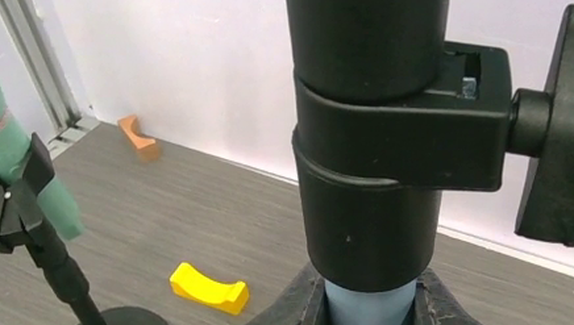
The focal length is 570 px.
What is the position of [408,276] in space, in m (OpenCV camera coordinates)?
(0.023, 0.022, 0.106)

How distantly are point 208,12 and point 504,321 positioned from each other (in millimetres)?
454

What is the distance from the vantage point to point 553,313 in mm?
534

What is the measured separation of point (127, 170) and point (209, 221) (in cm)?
15.4

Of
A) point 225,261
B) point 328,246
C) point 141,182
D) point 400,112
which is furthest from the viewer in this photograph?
point 141,182

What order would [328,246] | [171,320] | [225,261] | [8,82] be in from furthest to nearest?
[8,82] → [225,261] → [171,320] → [328,246]

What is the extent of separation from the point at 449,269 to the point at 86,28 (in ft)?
1.75

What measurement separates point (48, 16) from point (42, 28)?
2.3cm

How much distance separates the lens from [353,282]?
0.10m

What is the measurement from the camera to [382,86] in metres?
0.08

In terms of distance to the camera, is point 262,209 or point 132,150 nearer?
point 262,209

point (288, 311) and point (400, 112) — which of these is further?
point (288, 311)

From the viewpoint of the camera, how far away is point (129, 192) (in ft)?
2.42

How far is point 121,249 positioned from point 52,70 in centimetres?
31.4

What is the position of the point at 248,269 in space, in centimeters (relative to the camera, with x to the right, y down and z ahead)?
(-4.0, 11.6, 62.5)

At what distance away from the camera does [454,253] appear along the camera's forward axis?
609 mm

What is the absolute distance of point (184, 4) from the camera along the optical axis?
0.66 meters

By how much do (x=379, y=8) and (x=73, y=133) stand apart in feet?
2.80

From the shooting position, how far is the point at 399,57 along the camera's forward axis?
3.02 inches

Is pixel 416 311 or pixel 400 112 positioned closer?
pixel 400 112

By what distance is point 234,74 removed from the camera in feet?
2.26

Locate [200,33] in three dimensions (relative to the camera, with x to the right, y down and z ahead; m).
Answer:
(-0.092, -0.143, 0.677)

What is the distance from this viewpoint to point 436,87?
0.08 meters
